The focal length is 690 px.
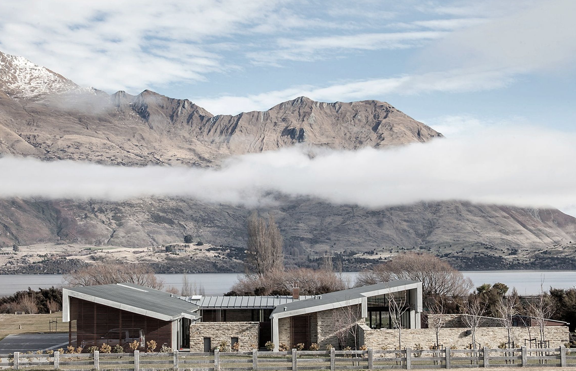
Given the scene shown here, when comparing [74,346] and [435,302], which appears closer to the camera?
[74,346]

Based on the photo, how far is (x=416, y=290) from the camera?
43.9m

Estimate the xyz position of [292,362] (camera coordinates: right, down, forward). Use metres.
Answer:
(0.18, 7.16, 27.79)

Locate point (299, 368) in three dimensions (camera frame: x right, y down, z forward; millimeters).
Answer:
(454, 7374, 27736)

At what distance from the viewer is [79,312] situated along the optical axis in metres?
35.4

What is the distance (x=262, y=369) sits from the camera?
1081 inches

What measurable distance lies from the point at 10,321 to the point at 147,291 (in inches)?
763

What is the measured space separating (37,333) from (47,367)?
25901 mm

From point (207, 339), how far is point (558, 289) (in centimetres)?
4175

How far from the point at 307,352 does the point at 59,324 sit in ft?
124

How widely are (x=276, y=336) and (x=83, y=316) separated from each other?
34.3ft

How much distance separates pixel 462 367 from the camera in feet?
92.6

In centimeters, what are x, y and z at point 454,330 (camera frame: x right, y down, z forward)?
(883, 770, 3674)

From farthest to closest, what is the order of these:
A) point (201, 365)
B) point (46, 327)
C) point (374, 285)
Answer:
1. point (46, 327)
2. point (374, 285)
3. point (201, 365)

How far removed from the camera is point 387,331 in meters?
34.2

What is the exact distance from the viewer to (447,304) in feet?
211

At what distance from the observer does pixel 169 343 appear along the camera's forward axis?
3493cm

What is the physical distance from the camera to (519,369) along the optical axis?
27.3 metres

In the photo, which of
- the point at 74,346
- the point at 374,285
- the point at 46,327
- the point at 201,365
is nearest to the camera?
the point at 201,365

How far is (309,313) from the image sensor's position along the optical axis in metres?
38.9

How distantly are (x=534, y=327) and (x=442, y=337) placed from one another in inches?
228

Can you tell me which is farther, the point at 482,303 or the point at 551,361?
the point at 482,303
